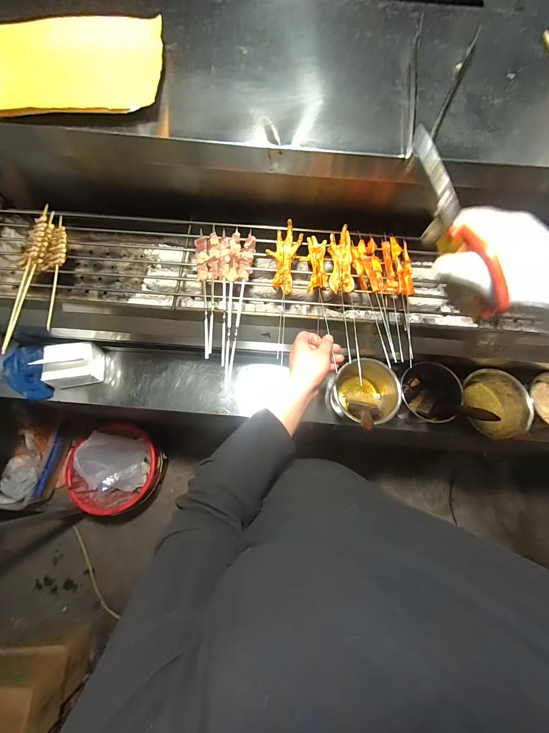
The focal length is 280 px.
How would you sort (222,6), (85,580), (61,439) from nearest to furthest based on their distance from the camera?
(222,6) < (61,439) < (85,580)

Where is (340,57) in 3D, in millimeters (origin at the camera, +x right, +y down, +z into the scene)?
(108, -505, 464)

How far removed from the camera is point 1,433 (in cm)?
106.9

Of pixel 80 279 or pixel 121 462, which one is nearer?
pixel 80 279

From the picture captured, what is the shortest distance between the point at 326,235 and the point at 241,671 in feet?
1.999

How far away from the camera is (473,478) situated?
4.722 feet

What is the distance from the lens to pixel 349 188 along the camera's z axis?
0.602 meters

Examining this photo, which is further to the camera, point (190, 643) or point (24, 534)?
point (24, 534)

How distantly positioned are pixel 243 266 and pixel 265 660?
53.0 cm

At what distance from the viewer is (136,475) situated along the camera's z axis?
1.299 meters

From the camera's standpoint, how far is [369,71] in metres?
0.459

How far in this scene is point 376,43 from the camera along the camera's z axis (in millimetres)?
478

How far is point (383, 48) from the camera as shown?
1.560ft

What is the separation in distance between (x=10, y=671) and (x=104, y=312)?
1475 millimetres

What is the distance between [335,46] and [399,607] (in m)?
0.761

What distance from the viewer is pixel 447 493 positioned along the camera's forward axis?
1.371 m

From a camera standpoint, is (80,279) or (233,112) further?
(80,279)

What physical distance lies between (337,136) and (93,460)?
131.5 cm

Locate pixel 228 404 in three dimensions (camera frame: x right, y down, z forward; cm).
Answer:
(-11.1, 9.2, 69.2)

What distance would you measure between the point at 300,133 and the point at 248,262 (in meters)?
0.215

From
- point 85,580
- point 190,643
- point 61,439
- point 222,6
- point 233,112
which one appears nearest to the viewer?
point 190,643

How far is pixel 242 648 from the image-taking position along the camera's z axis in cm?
18.7

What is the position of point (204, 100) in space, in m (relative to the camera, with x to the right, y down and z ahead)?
(-0.108, -0.410, 0.438)
